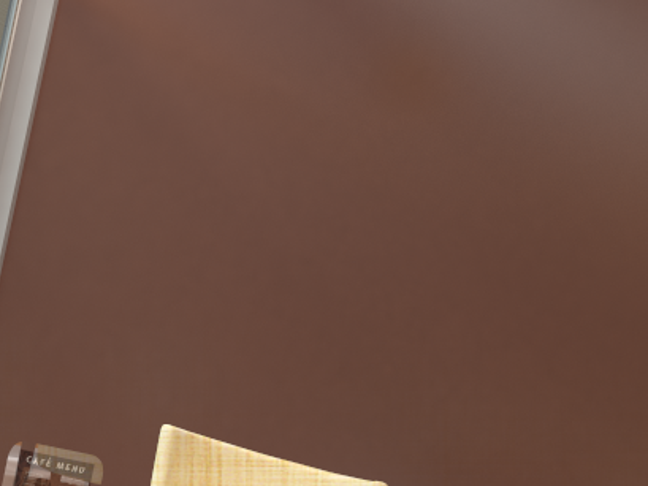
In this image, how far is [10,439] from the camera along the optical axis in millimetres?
5534

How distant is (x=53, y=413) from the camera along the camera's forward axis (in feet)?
18.0

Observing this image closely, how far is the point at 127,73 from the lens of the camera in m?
5.54

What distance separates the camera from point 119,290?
544 centimetres

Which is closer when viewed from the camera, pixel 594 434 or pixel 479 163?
pixel 594 434

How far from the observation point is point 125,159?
5.50 metres

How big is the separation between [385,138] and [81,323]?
1.40 meters

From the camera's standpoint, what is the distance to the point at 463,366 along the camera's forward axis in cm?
489

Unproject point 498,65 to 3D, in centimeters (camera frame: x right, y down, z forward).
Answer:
(61, -62, 499)

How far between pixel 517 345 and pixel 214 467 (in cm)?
128

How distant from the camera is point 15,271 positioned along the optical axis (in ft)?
18.4

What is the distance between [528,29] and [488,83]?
229 mm

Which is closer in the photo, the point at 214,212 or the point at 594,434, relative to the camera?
the point at 594,434

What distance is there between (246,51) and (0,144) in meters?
1.07

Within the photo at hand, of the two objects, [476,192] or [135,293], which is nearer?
[476,192]

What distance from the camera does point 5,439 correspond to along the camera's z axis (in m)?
5.54

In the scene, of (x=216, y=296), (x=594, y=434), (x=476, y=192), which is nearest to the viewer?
(x=594, y=434)

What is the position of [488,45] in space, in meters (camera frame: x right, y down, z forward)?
(0.58, -0.70, 5.02)

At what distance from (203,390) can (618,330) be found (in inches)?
62.1

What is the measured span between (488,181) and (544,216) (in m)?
0.24

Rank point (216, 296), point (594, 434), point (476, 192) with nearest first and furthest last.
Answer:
1. point (594, 434)
2. point (476, 192)
3. point (216, 296)

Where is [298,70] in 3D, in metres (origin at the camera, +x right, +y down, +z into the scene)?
(-0.09, -0.64, 5.29)

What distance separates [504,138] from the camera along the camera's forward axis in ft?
16.2
